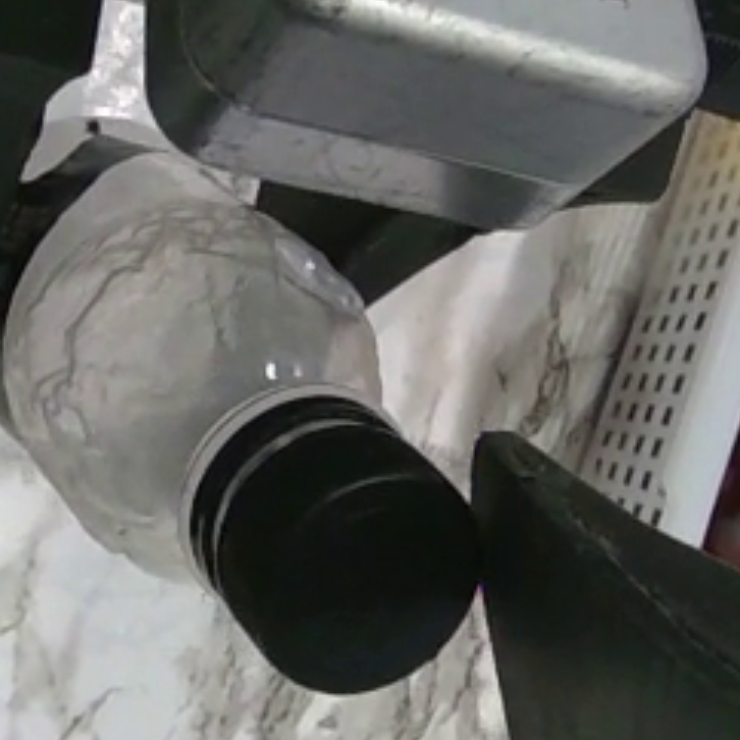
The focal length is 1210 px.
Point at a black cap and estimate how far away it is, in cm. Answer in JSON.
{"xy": [334, 542], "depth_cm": 13.2}
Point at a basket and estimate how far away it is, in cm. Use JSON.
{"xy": [689, 408], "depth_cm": 32.5}
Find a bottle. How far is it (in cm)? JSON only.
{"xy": [191, 353], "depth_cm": 16.7}
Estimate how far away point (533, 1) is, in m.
0.090
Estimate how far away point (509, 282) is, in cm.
42.2
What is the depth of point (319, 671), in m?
0.137
